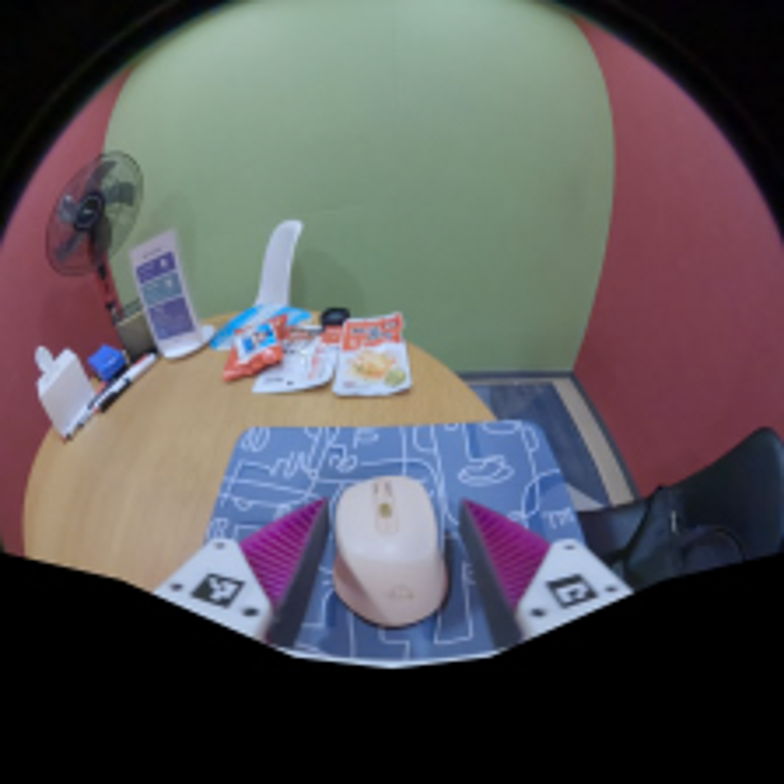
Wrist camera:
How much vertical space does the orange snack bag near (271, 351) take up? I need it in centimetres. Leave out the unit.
3.2
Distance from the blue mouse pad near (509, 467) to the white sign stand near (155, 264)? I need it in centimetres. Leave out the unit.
52.2
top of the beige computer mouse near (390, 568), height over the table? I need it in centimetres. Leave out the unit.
4.2
